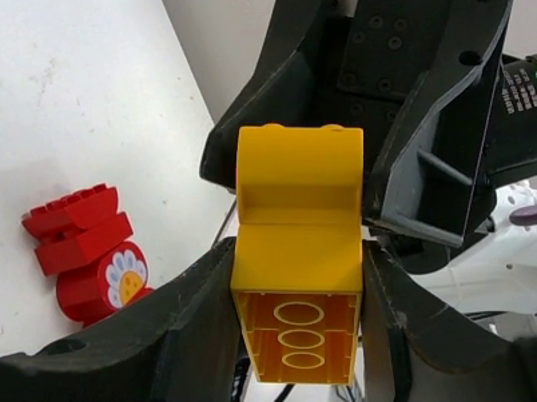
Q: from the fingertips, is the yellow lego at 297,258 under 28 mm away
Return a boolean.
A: True
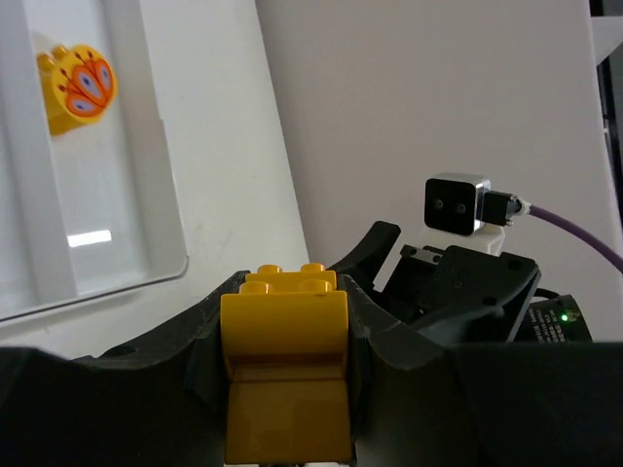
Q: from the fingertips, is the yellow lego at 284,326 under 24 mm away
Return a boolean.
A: False
